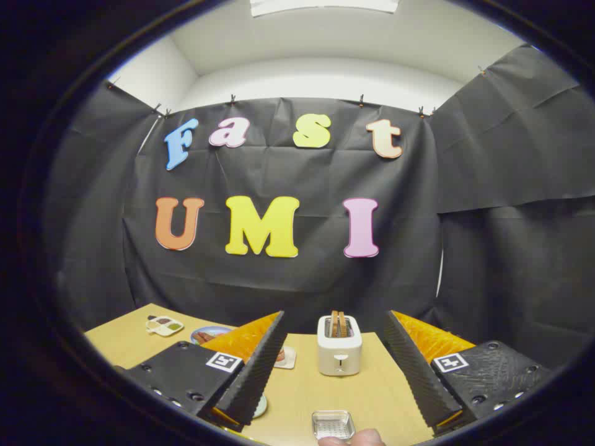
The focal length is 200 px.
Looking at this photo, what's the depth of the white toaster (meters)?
0.400
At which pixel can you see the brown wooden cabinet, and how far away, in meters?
not in the image
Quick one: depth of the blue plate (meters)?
0.606
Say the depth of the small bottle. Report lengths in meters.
small bottle not visible
